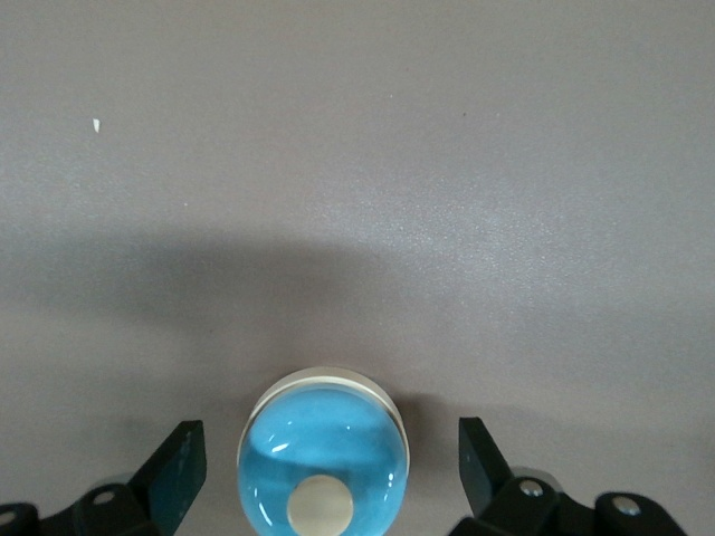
[INFO] true distance pixel x=492, y=369 to the glossy blue bell at pixel x=322, y=460 (inches): 3.0
[INFO] the glossy blue bell at pixel x=322, y=460 depth from viewpoint (inches): 5.3
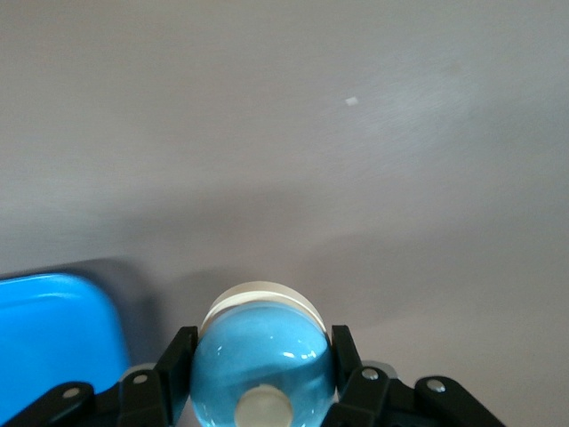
[INFO] true distance the blue bell at pixel x=262, y=360 to pixel x=116, y=273 (inches): 6.5
[INFO] the blue bell at pixel x=262, y=360 depth from viewpoint (inches): 4.7
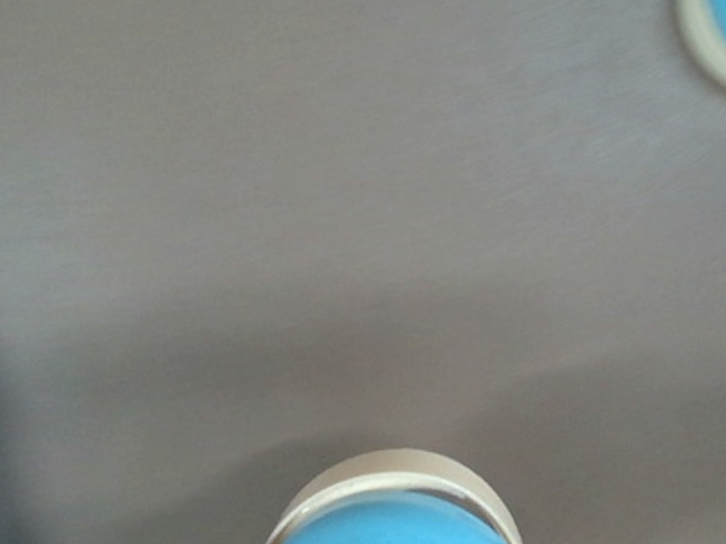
[INFO] true distance pixel x=420, y=186 to pixel x=294, y=474 (inches): 4.0
[INFO] pixel x=399, y=312 depth from viewpoint (inches): 8.6
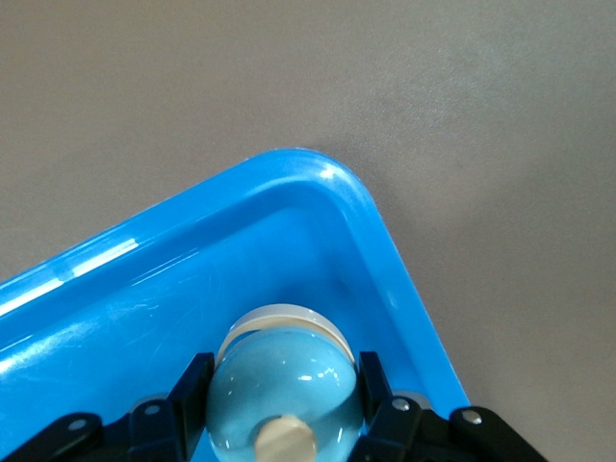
[INFO] true distance the light-blue bell at pixel x=285, y=384 to pixel x=423, y=257 (inches): 3.9
[INFO] pixel x=245, y=60 depth from viewpoint (inches): 7.0
